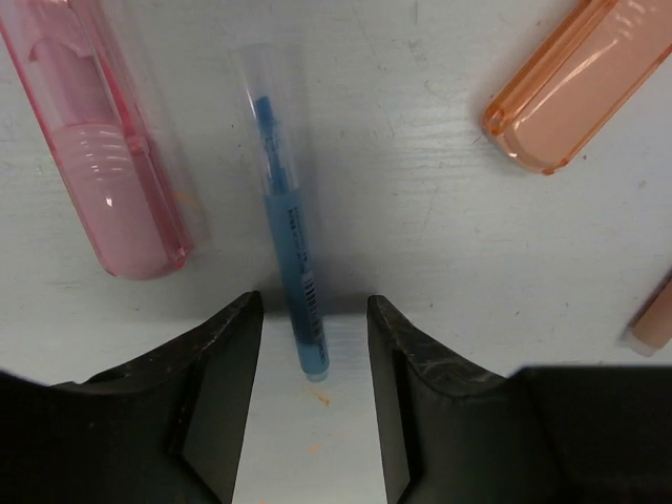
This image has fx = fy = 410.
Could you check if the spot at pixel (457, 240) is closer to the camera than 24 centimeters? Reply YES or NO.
YES

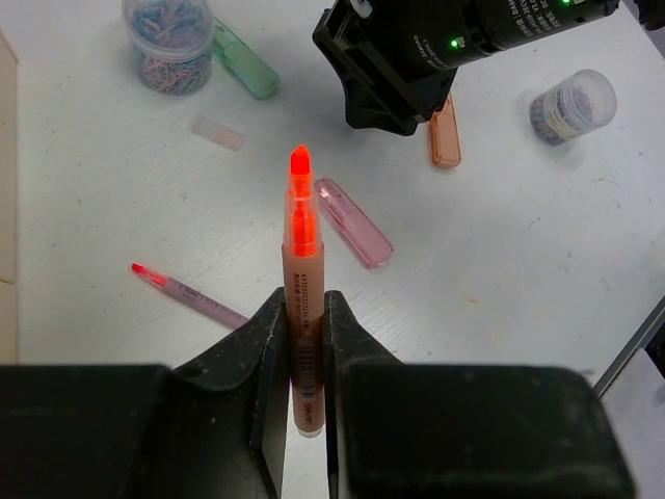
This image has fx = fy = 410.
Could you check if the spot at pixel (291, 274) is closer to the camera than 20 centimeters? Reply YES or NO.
YES

